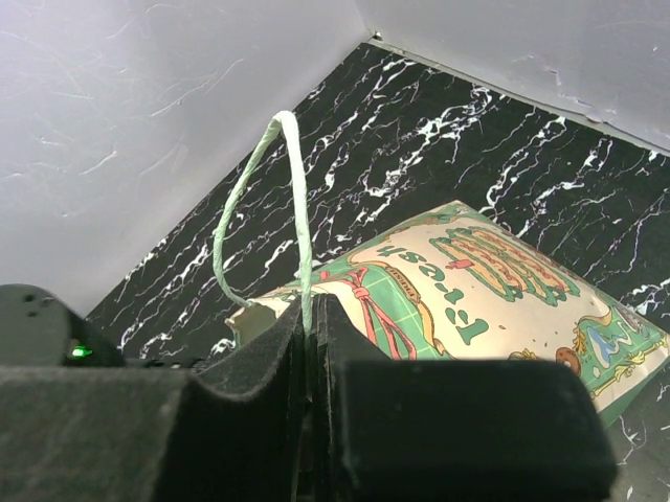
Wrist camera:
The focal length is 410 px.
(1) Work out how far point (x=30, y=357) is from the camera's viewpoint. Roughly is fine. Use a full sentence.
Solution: From the viewpoint of this photo, point (x=30, y=357) is 0.14 meters away.
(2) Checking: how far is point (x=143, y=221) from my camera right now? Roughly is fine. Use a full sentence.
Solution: In camera coordinates, point (x=143, y=221) has a depth of 0.68 meters.
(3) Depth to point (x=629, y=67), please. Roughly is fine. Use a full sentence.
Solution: From the viewpoint of this photo, point (x=629, y=67) is 0.41 meters away.
